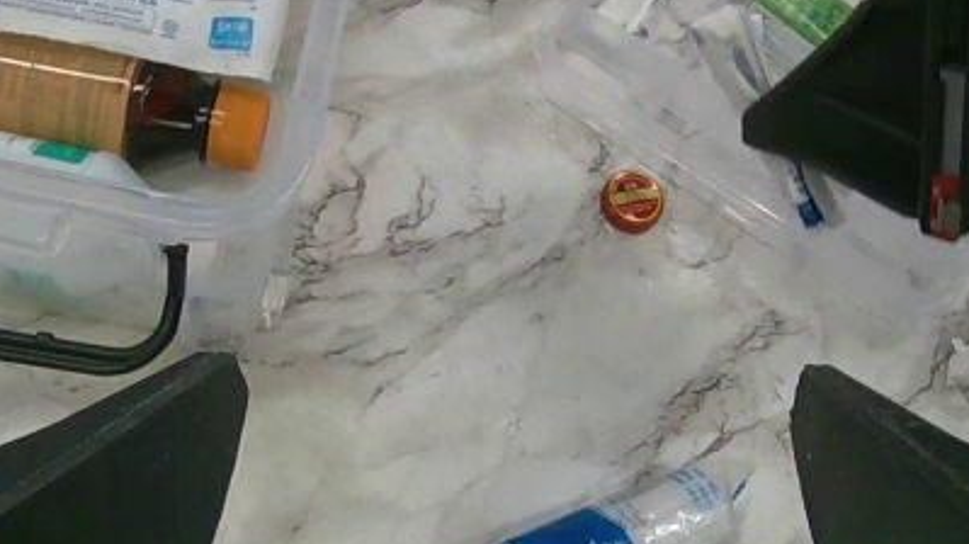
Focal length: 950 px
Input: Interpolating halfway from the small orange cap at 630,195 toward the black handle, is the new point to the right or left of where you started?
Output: Left
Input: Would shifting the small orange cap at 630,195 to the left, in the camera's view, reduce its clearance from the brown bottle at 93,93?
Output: Yes
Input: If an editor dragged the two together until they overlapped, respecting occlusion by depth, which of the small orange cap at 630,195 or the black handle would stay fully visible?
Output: The black handle
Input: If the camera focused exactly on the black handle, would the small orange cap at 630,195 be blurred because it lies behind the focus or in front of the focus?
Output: Behind the focus
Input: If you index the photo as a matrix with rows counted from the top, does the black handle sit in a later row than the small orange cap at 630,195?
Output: Yes
